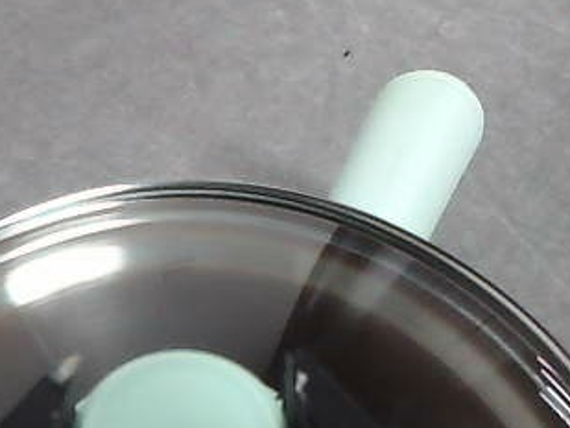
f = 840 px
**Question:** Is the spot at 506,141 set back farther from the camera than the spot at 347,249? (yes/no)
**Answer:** yes

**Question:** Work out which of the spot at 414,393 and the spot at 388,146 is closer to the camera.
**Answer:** Should be the spot at 414,393.

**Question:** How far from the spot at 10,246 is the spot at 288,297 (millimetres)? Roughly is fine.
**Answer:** Roughly 62 mm.

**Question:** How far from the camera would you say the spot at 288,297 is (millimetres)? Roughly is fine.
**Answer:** Approximately 185 mm.

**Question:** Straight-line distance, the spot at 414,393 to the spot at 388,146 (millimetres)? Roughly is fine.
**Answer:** My estimate is 87 mm.

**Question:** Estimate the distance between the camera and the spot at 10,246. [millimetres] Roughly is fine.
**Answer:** It's about 179 mm away.

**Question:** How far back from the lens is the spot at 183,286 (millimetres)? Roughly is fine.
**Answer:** Depth: 189 mm.

